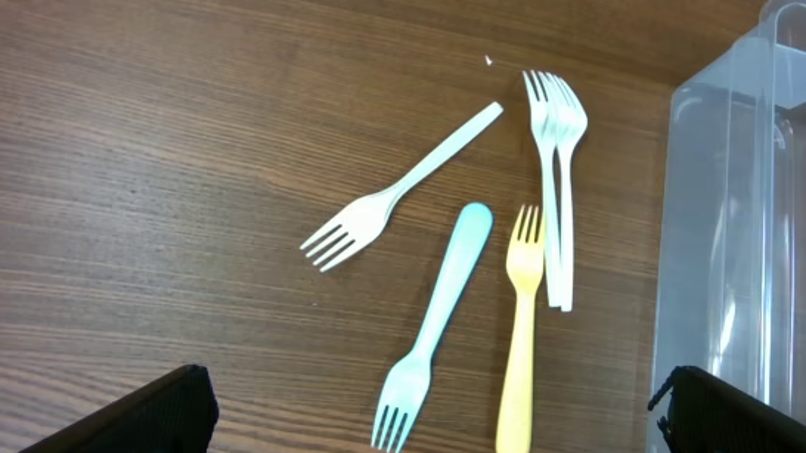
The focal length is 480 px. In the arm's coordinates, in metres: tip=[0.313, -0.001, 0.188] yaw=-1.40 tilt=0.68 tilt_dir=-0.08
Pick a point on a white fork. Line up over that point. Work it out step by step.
White fork: at (349, 232)
Where the gripper would land: (375, 340)
Offset right in the picture ≈ -0.018 m
Offset up in the picture ≈ 0.065 m
Picture right, in the arm's axes = (cos(yaw), sin(yaw)) = (cos(-1.40), sin(-1.40)) = (0.170, -0.985)
Picture up, in the arm's axes = (-sin(yaw), cos(yaw)) = (0.985, 0.170)
Move = offset right × picture right + offset up × picture up = -0.018 × (0.170, -0.985) + 0.065 × (0.985, 0.170) = (0.061, 0.029) m
Goal = tip + move = (0.313, -0.001) + (0.061, 0.029) = (0.374, 0.028) m
Distance to move = √(0.061² + 0.029²) = 0.068 m
Already lined up (within 0.02 m)? 0.068 ≥ 0.02, so no
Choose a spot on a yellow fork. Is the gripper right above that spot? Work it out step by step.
Yellow fork: at (526, 245)
Where the gripper would land: (375, 340)
Offset right in the picture ≈ 0.097 m
Offset up in the picture ≈ 0.060 m
Picture right, in the arm's axes = (cos(yaw), sin(yaw)) = (cos(-1.40), sin(-1.40)) = (0.170, -0.985)
Picture up, in the arm's axes = (-sin(yaw), cos(yaw)) = (0.985, 0.170)
Move = offset right × picture right + offset up × picture up = 0.097 × (0.170, -0.985) + 0.060 × (0.985, 0.170) = (0.076, -0.085) m
Goal = tip + move = (0.313, -0.001) + (0.076, -0.085) = (0.389, -0.086) m
Distance to move = √(0.076² + (-0.085)²) = 0.114 m
Lined up (within 0.02 m)? 0.114 ≥ 0.02, so no
